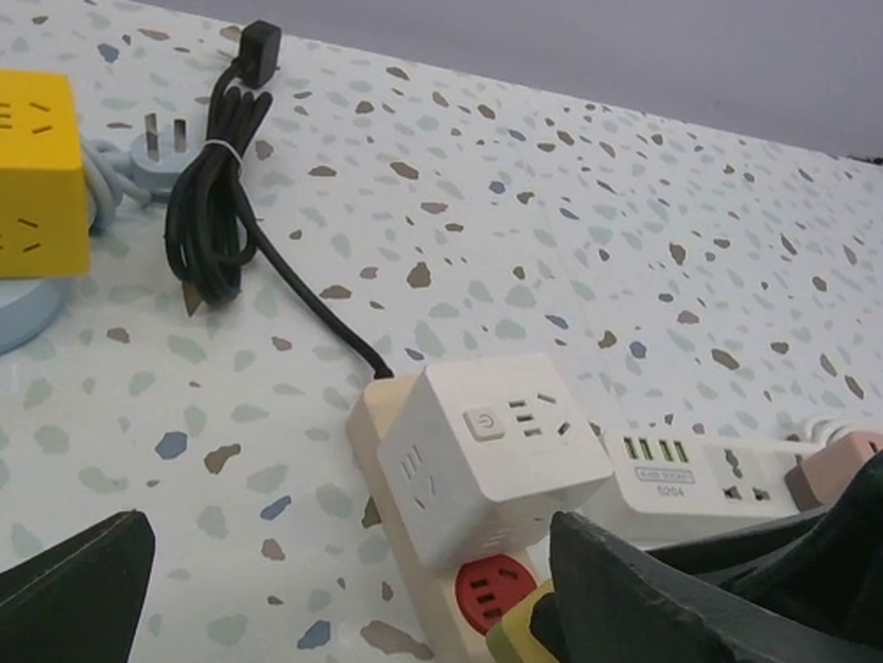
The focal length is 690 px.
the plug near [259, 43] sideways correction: Left by 3 inches
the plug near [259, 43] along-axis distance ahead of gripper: 16 inches
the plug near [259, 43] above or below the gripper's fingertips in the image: Above
